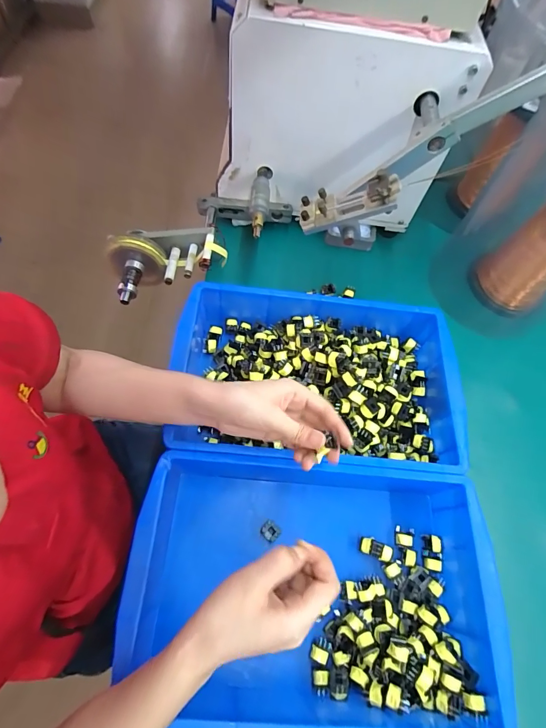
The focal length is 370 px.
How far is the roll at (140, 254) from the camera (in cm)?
60.1
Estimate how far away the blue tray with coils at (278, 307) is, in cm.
50.1
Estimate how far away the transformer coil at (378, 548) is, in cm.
45.1
